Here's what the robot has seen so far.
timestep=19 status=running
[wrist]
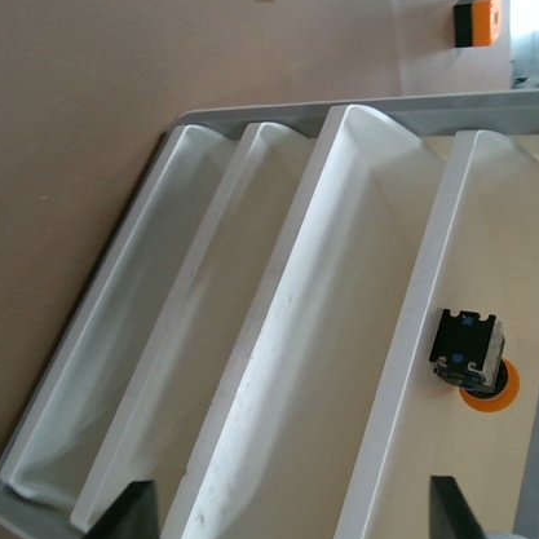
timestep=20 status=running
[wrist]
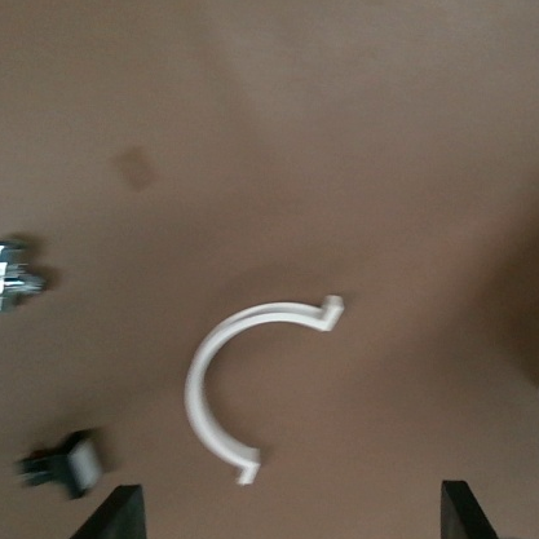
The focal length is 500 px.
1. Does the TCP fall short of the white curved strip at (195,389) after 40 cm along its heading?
nope
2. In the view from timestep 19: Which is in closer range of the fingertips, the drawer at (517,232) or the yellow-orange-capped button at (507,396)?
yellow-orange-capped button
